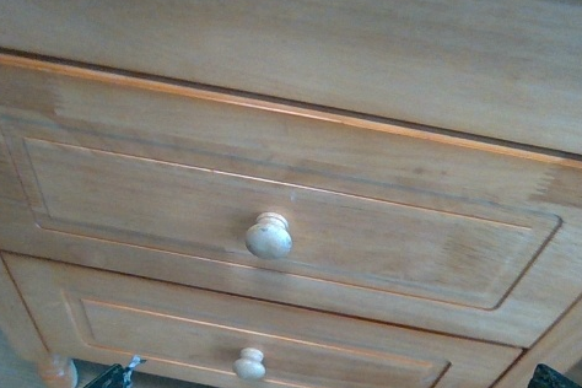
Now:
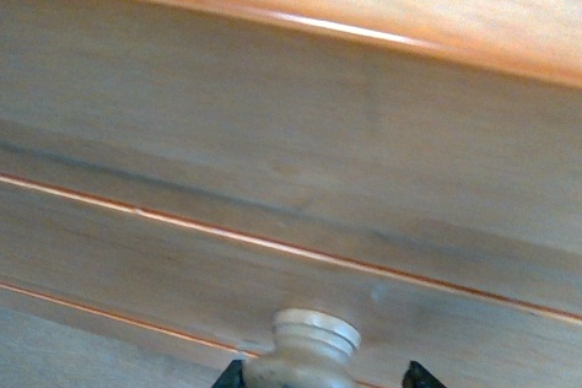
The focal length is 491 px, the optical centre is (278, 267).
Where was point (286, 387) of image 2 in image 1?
moved
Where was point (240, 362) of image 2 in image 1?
on the gripper
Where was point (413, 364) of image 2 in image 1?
on the gripper
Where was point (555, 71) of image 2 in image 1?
out of view
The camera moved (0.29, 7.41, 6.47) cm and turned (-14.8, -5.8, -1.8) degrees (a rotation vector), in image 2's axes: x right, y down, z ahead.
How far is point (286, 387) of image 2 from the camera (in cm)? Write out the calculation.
Same point in image 1: it moved, so can't triangulate
Estimated depth ≈ 8.8 cm
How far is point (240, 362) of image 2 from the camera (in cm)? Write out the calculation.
Same point in image 1: it moves with the camera, so can't triangulate
Estimated depth ≈ 8.6 cm
